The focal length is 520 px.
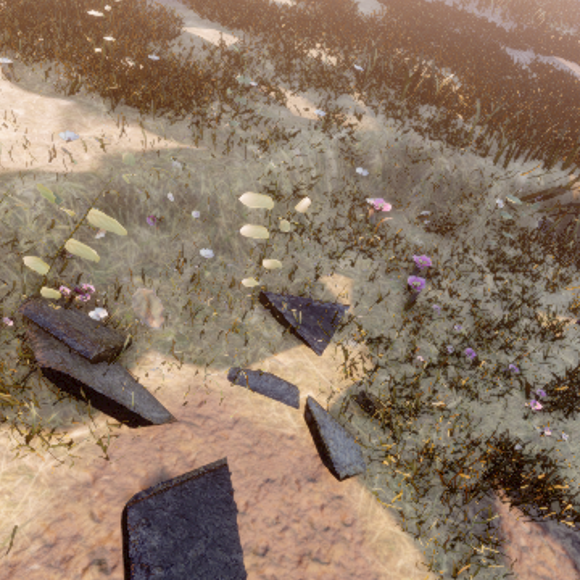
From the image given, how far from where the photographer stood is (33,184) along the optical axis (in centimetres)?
775

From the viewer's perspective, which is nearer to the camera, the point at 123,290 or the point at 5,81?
the point at 123,290

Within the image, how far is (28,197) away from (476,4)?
32.4 metres

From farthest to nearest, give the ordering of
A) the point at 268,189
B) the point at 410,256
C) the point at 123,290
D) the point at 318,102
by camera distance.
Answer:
the point at 318,102 > the point at 410,256 > the point at 268,189 > the point at 123,290

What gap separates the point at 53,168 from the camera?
8156 mm

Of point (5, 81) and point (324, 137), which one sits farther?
point (324, 137)

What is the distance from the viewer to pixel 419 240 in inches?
414

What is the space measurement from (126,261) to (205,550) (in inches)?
190

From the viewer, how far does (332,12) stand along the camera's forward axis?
63.5 feet

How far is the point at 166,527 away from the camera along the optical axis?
5174mm

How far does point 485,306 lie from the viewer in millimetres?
9688

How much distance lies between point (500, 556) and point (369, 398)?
258 cm

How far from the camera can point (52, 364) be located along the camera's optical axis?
239 inches

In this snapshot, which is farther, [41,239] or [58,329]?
[41,239]

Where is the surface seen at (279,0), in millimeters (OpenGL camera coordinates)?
(-175, 9546, -19159)

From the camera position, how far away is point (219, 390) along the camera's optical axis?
6809 millimetres

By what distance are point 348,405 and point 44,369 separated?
12.2 feet

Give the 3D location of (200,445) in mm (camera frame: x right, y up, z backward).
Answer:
(-1041, -1878, -6099)

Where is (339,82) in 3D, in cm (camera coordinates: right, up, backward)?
(138, 524, -1423)

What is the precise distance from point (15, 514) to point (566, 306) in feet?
33.4

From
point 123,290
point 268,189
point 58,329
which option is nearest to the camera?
point 58,329

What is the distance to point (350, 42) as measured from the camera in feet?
53.2

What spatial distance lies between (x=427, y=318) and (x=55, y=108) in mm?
7081
